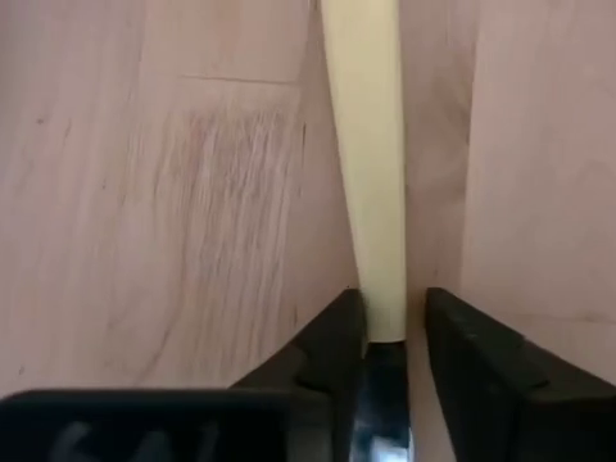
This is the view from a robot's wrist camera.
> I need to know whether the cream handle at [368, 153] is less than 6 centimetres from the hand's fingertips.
yep
